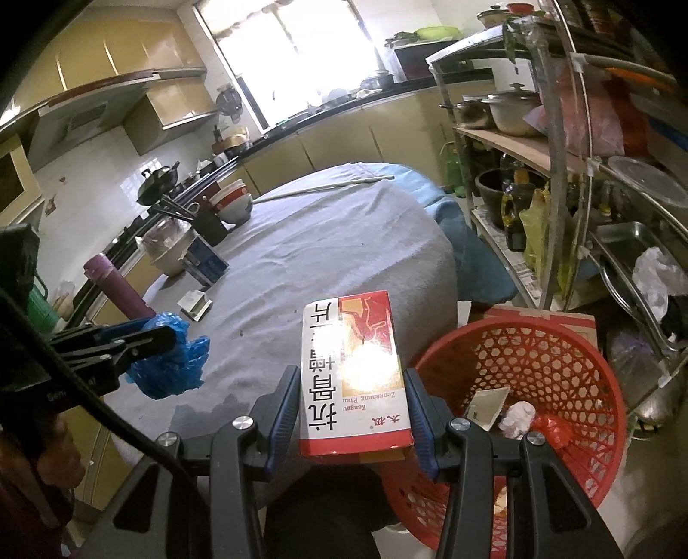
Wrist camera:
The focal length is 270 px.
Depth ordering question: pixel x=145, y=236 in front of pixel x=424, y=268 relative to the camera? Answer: no
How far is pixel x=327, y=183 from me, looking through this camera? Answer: 24.3 inches
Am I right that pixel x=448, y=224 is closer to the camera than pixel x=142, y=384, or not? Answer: no
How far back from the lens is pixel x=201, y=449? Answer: 2.5 inches
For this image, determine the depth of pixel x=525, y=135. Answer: 19.4 inches
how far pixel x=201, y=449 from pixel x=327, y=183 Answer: 25.7 inches
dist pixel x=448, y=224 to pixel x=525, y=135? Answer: 20.8 inches
